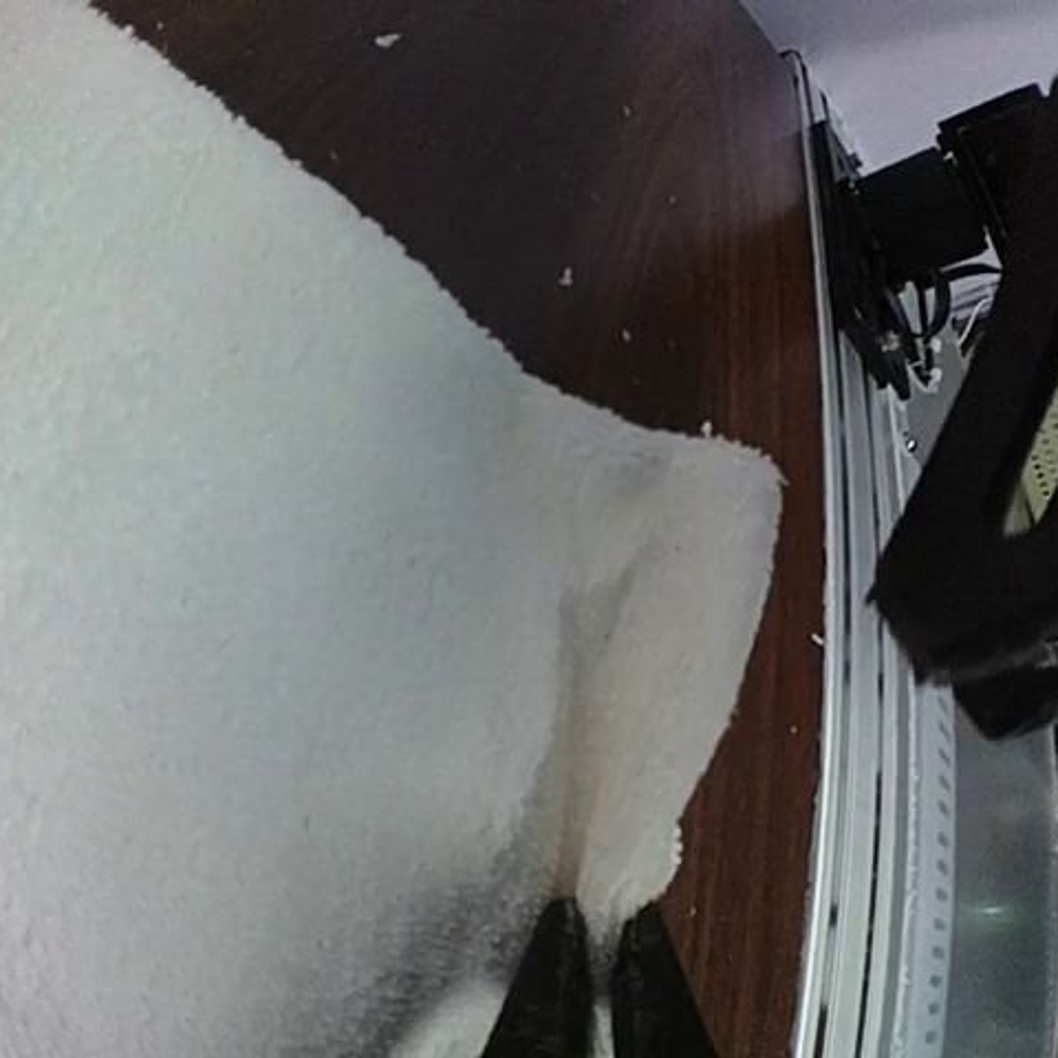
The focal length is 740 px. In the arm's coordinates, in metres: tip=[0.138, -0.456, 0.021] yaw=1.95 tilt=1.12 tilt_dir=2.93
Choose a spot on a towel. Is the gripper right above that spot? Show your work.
Towel: pixel (305, 644)
Going straight down, the gripper lands at: (562, 931)
Gap right in the image ~ -0.045 m
Gap up in the image ~ 0.033 m
Image right, in the arm's axes = (cos(yaw), sin(yaw)) = (cos(1.95), sin(1.95)) = (-0.370, 0.929)
Image up, in the arm's axes = (-sin(yaw), cos(yaw)) = (-0.929, -0.370)
Move = gap right * image right + gap up * image up = -0.045 * (-0.370, 0.929) + 0.033 * (-0.929, -0.370) = (-0.014, -0.054) m
Goal = tip + move = (0.138, -0.456) + (-0.014, -0.054) = (0.124, -0.510) m
Length of the move = sqrt((-0.014)**2 + (-0.054)**2) = 0.056 m
Lined up (within 0.02 m)? 0.056 >= 0.02, so no
